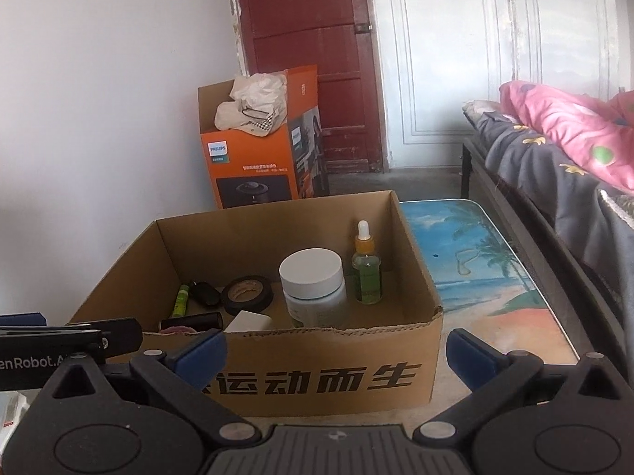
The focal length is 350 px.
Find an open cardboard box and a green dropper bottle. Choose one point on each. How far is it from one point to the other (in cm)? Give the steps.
Open cardboard box: at (341, 378), depth ≈ 23.3 cm
Green dropper bottle: at (365, 272), depth ≈ 36.3 cm
Difference across the image ≈ 7.3 cm
Depth difference = 36.3 − 23.3 = 13.0 cm
Total distance = √(difference across the image² + depth difference²) = √(7.3² + 13.0²) = 14.9 cm
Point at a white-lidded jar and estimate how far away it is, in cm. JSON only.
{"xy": [312, 290], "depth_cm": 25.7}
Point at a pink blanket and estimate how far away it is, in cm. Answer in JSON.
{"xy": [608, 143], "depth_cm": 54.4}
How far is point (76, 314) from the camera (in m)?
0.235
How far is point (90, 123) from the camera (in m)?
0.814
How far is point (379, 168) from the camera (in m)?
2.075
